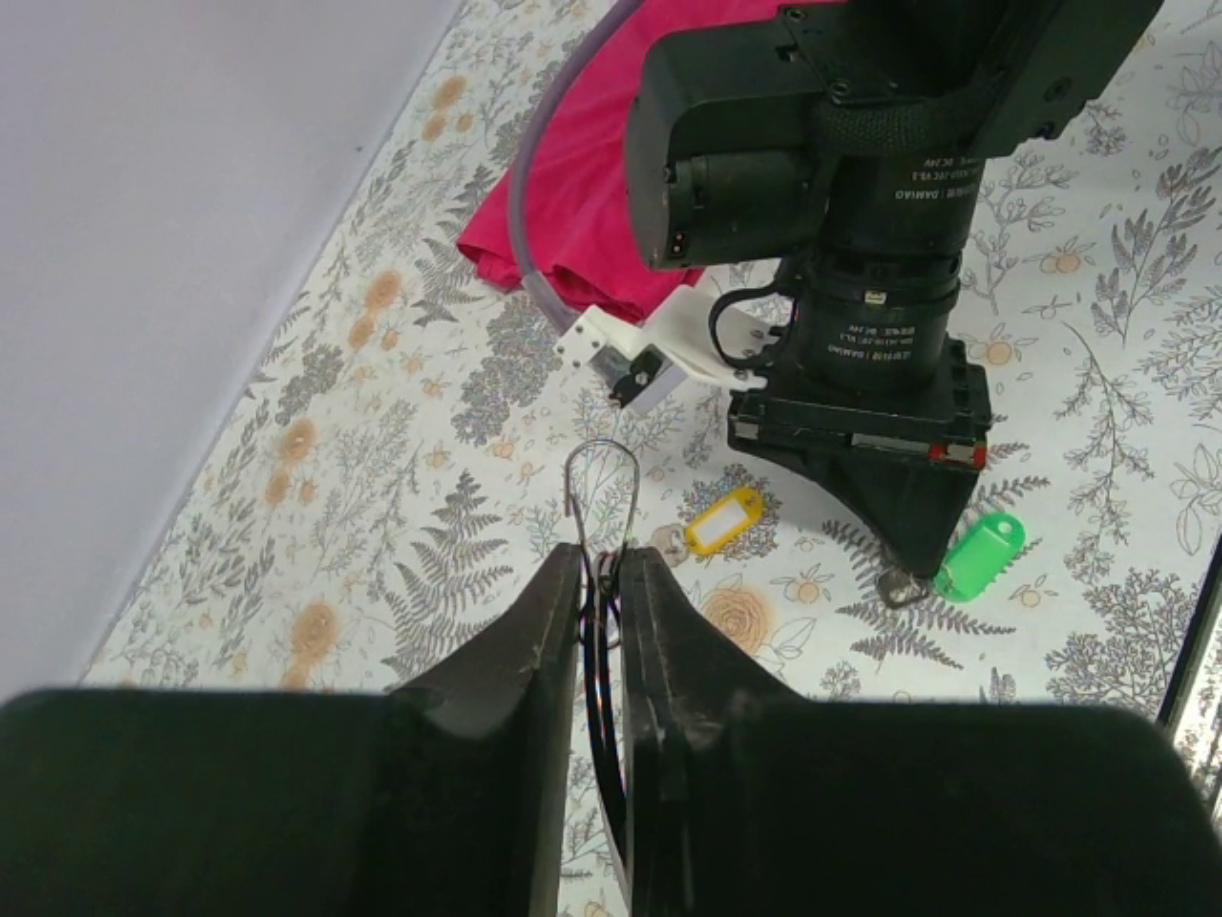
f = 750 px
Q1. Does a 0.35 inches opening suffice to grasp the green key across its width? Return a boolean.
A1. false

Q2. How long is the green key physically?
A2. 1.9 inches

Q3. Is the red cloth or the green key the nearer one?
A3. the green key

